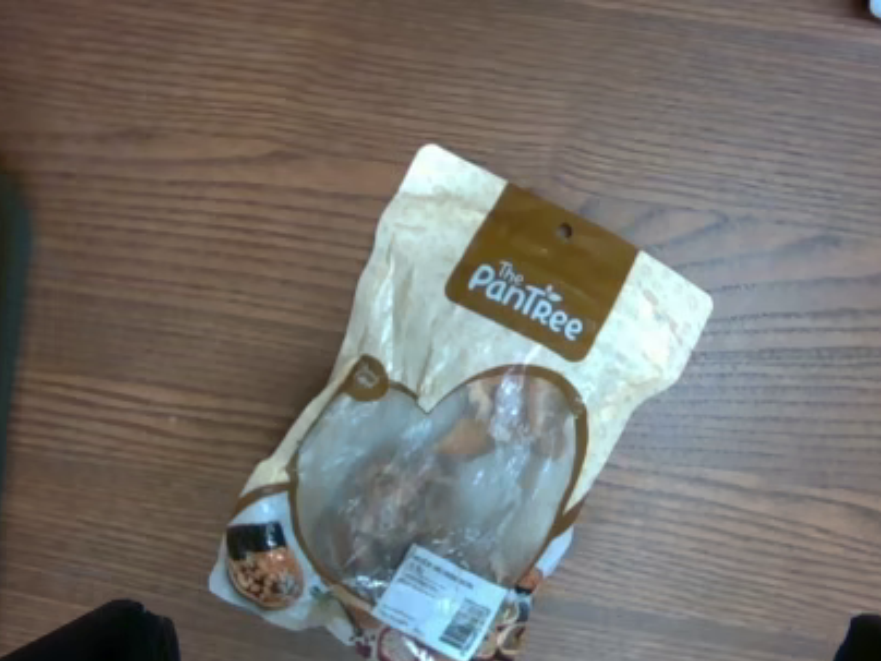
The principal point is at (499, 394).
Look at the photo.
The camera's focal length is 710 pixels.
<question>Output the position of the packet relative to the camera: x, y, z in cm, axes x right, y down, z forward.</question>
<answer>[1.2, -3.0, 30.6]</answer>
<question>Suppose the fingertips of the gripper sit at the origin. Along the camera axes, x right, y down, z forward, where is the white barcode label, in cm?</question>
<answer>[-2.5, 5.7, 21.3]</answer>
